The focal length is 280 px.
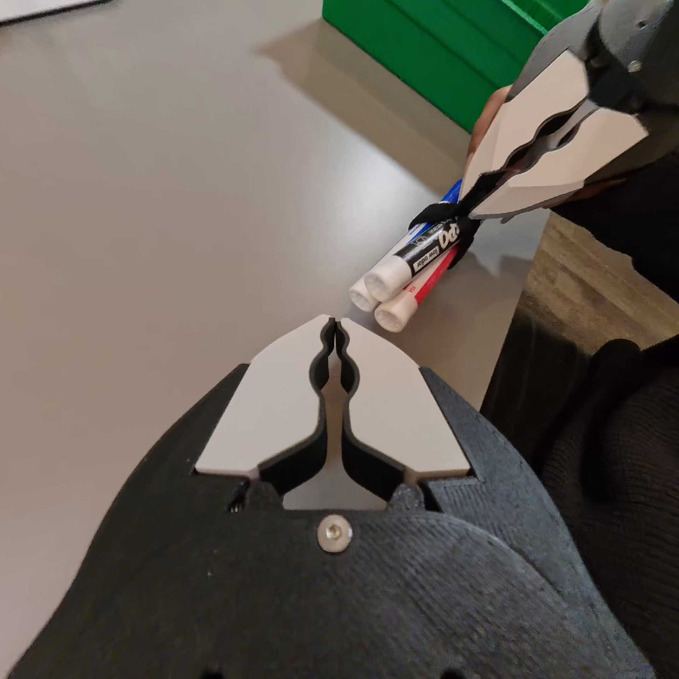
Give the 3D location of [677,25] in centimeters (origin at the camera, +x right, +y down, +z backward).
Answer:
(17.5, -16.2, -14.7)

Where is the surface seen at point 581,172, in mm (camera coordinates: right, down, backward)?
(128, -89, -151)

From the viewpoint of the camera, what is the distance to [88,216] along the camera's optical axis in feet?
0.61

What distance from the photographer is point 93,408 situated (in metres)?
0.15

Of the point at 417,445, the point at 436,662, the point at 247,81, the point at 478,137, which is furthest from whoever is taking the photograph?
the point at 247,81

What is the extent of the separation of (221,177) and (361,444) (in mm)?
244

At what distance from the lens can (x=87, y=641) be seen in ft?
0.13

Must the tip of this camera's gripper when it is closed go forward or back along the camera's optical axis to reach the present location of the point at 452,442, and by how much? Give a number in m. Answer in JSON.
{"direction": "back", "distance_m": 0.074}

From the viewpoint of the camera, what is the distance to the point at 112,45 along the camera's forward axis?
0.24m

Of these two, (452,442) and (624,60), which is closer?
(452,442)

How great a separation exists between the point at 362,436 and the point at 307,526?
0.03 m

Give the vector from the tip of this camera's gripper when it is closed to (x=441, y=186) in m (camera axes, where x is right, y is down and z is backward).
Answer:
(0.112, -0.156, -0.164)

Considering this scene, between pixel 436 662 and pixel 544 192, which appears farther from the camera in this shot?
pixel 544 192

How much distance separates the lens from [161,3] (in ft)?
0.91

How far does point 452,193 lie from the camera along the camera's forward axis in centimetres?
20.3

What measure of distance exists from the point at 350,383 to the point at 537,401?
0.31 metres

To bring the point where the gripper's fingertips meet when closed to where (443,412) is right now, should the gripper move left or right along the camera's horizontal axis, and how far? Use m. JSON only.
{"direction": "right", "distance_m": 0.030}

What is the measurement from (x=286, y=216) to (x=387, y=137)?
17.0 cm

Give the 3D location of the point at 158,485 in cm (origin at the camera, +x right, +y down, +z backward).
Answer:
(-3.9, 3.1, -6.1)

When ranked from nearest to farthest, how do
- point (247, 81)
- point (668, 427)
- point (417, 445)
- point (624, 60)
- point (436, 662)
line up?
point (436, 662) → point (417, 445) → point (624, 60) → point (668, 427) → point (247, 81)

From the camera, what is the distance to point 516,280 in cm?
29.2

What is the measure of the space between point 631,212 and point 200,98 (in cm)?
39.1

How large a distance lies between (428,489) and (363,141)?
334mm

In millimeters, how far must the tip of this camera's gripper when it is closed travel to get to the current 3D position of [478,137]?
172

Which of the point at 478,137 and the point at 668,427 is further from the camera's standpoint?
the point at 668,427

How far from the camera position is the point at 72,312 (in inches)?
6.54

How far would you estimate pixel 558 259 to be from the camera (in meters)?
1.52
